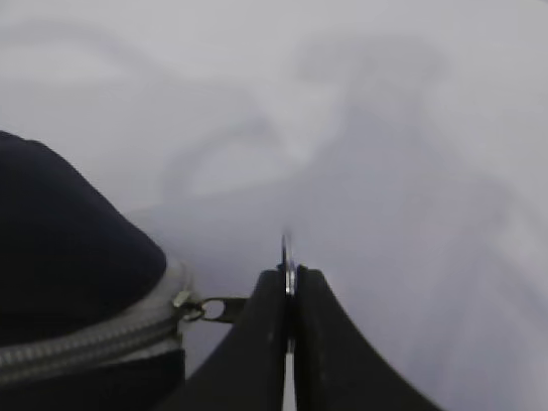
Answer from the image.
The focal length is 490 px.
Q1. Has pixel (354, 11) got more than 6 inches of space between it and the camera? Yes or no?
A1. Yes.

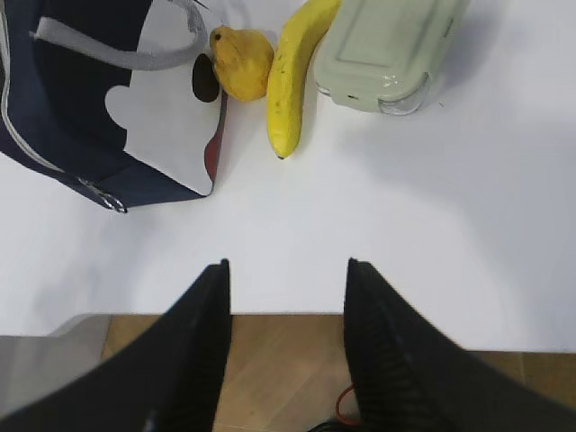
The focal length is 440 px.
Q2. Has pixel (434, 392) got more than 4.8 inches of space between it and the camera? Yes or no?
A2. No.

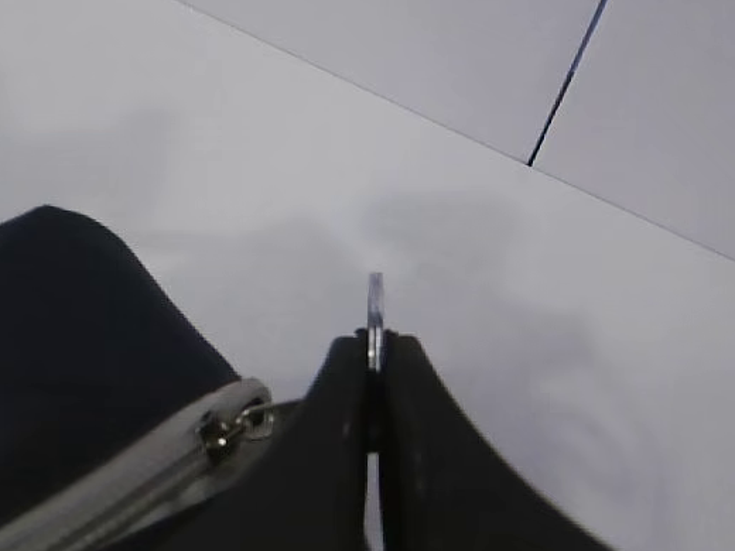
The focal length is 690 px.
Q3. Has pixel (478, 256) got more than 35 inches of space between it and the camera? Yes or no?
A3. No.

